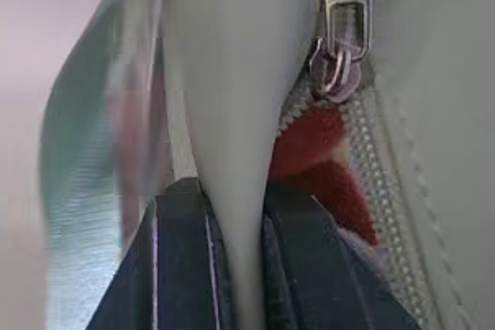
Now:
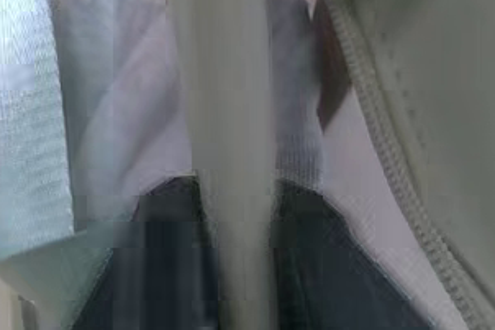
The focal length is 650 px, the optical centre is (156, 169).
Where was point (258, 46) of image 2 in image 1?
moved
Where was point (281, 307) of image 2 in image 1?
on the gripper
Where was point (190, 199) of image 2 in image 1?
on the gripper
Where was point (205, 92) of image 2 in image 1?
moved
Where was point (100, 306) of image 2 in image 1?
on the gripper
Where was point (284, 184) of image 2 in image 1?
on the gripper
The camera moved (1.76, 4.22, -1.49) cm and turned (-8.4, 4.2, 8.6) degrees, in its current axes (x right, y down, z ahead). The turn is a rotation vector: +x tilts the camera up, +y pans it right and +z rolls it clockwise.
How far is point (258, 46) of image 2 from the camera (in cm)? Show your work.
Match in image 1: it moved, so can't triangulate
Depth by eye ≈ 8.1 cm
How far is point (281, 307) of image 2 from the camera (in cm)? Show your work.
Match in image 1: it moves with the camera, so can't triangulate
Depth by eye ≈ 6.7 cm
